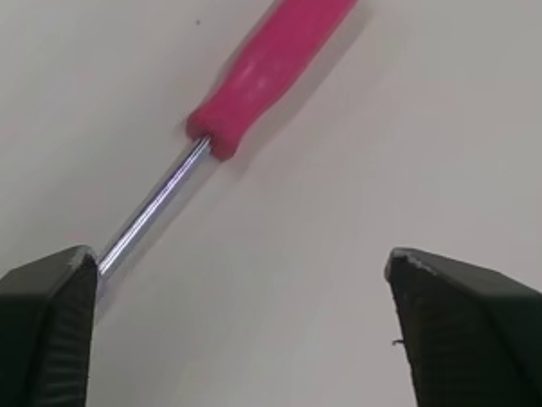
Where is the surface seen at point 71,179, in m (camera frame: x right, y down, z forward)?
(-0.062, -0.007, 0.212)

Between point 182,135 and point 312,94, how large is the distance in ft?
0.163

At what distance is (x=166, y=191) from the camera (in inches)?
8.65

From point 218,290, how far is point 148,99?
6.6 centimetres

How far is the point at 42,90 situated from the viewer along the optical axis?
21.7cm

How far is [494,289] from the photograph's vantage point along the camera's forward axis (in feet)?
0.264

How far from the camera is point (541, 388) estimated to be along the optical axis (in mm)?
66

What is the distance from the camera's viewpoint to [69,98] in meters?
0.219

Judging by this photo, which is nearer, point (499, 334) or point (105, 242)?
point (499, 334)

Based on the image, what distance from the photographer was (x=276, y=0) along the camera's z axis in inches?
9.92

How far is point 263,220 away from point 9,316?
0.162 metres

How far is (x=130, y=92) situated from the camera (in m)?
0.226

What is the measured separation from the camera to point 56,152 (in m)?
0.213

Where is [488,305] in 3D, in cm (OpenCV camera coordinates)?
(2.2, 1.1, 7.6)

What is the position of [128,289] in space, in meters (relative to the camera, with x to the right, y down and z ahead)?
(-0.043, 0.026, 0.209)

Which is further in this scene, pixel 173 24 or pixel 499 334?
pixel 173 24

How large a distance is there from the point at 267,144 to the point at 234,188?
0.77 inches

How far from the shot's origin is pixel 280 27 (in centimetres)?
23.3

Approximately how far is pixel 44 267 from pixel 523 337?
0.054 meters

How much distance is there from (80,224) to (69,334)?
0.138m
